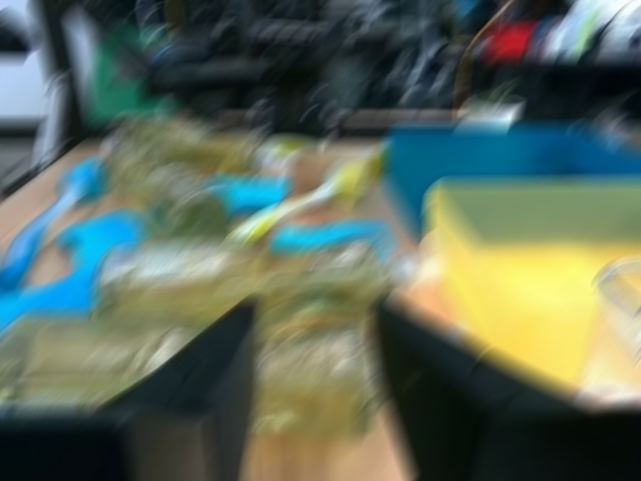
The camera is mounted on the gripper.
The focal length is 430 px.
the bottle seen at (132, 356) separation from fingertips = 12.2 cm
